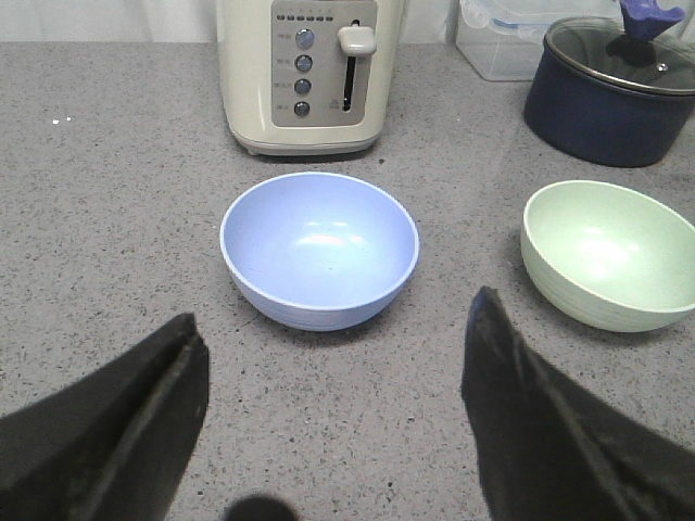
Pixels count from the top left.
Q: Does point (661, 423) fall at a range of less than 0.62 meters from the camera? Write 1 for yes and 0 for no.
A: 1
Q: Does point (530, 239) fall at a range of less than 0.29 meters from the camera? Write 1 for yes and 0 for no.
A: 0
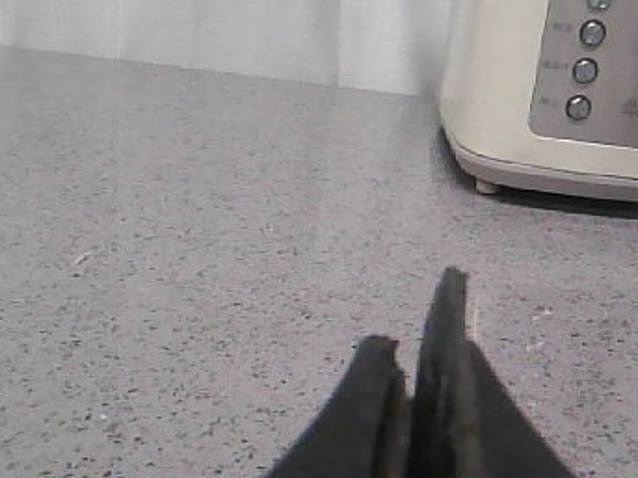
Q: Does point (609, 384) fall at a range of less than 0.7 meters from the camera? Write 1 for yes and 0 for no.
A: 1
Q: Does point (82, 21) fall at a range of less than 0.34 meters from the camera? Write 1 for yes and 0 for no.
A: 0
